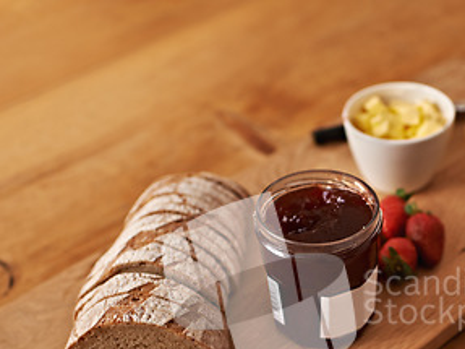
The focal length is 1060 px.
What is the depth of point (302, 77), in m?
0.94
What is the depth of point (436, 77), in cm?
90.2
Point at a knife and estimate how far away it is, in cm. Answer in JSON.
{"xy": [462, 106], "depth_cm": 83.8}
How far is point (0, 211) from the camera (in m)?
0.81
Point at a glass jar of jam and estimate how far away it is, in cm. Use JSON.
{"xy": [319, 255], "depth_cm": 63.0}
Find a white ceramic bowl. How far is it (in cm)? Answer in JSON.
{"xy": [399, 153], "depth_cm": 74.6}
